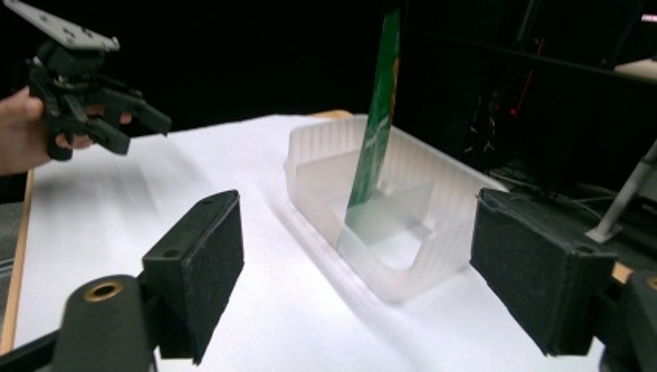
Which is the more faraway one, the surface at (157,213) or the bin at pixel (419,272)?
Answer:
The surface at (157,213)
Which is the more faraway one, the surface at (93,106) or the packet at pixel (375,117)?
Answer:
The surface at (93,106)
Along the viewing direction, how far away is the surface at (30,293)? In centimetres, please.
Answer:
Roughly 30.3 centimetres
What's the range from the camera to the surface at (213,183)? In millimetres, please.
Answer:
Roughly 469 millimetres
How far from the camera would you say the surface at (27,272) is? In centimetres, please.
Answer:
Roughly 32.2 centimetres
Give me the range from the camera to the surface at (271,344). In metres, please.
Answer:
Roughly 0.277 metres
